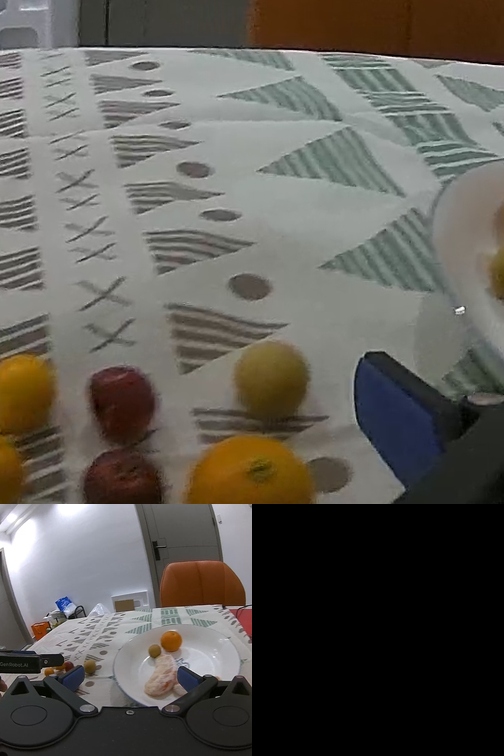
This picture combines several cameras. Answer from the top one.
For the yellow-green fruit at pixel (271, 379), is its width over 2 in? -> No
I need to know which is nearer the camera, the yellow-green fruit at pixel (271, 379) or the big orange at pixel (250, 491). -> The big orange
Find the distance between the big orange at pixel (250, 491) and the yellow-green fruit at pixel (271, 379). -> Around 2.2 in
